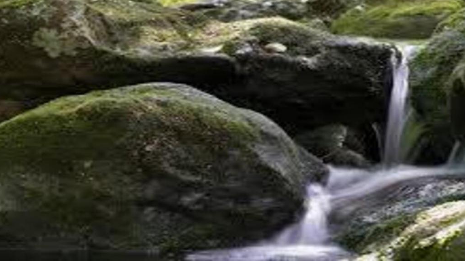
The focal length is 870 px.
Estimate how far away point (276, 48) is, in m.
10.992
